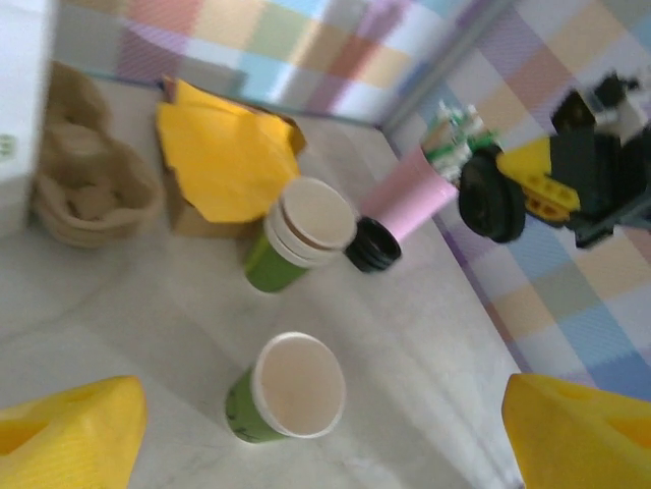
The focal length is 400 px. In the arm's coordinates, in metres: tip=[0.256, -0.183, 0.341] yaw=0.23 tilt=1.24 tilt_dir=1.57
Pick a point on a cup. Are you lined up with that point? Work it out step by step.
Cup: pixel (295, 391)
Where the gripper would land, going straight down: below the image
Gap right in the image ≈ 0.127 m
Gap up in the image ≈ 0.105 m
Image right, in the arm's axes = (cos(yaw), sin(yaw)) = (cos(0.23), sin(0.23)) = (0.974, 0.228)
Image up, in the arm's axes = (-sin(yaw), cos(yaw)) = (-0.228, 0.974)
Move = gap right · image right + gap up · image up = 0.127 · (0.974, 0.228) + 0.105 · (-0.228, 0.974) = (0.100, 0.131) m
New position = tip + move = (0.256, -0.183) + (0.100, 0.131) = (0.356, -0.052) m
Distance to move = √(0.100² + 0.131²) = 0.165 m
Lined up (within 0.02 m)? 0.165 ≥ 0.02, so no
